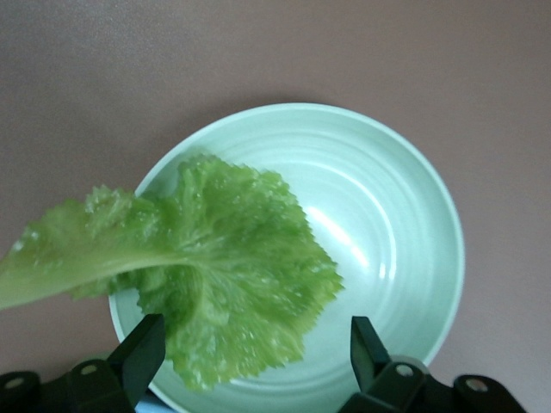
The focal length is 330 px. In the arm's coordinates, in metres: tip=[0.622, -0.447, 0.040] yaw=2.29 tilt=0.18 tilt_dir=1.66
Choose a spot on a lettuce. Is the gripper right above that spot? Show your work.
Lettuce: pixel (228, 267)
Going straight down, the gripper lands at: (253, 309)
Error right in the picture: about -0.012 m
Error up in the picture: about 0.027 m
Picture right, in the arm's axes = (cos(yaw), sin(yaw)) = (cos(2.29), sin(2.29)) = (-0.659, 0.752)
Picture up, in the arm's axes = (-sin(yaw), cos(yaw)) = (-0.752, -0.659)
Move = error right * picture right + error up * picture up = -0.012 * (-0.659, 0.752) + 0.027 * (-0.752, -0.659) = (-0.012, -0.027) m
New position = tip + move = (0.622, -0.447) + (-0.012, -0.027) = (0.610, -0.474) m
Distance to move = sqrt((-0.012)^2 + (-0.027)^2) = 0.030 m
Lined up (within 0.02 m)? 0.030 >= 0.02, so no
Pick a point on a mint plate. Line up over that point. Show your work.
Mint plate: pixel (396, 215)
Going straight down, the gripper lands at: (253, 309)
Error right in the picture: about 0.090 m
Error up in the picture: about 0.049 m
Picture right, in the arm's axes = (cos(yaw), sin(yaw)) = (cos(2.29), sin(2.29)) = (-0.659, 0.752)
Picture up, in the arm's axes = (-sin(yaw), cos(yaw)) = (-0.752, -0.659)
Move = error right * picture right + error up * picture up = 0.090 * (-0.659, 0.752) + 0.049 * (-0.752, -0.659) = (-0.096, 0.035) m
New position = tip + move = (0.622, -0.447) + (-0.096, 0.035) = (0.526, -0.412) m
Distance to move = sqrt((-0.096)^2 + 0.035^2) = 0.102 m
Lined up already (within 0.02 m)? 0.102 >= 0.02, so no
